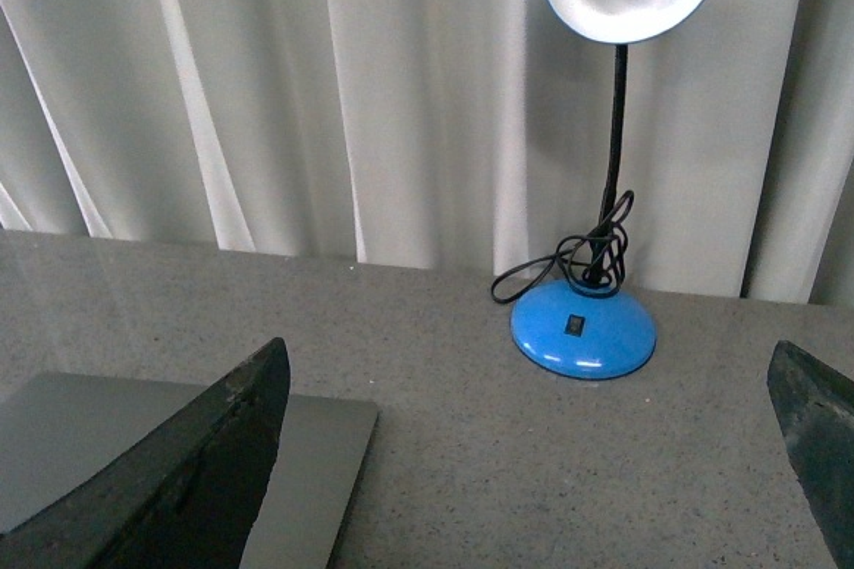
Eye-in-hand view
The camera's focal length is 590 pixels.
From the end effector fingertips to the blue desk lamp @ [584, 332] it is 44.2 cm.
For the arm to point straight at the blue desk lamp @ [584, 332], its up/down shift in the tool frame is 27.7 cm down.
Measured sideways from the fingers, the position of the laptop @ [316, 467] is 11.9 cm to the left.
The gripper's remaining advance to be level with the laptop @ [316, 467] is 19.8 cm.
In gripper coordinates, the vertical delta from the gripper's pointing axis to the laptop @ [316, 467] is 29.1 cm down.
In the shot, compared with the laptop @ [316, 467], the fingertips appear higher.
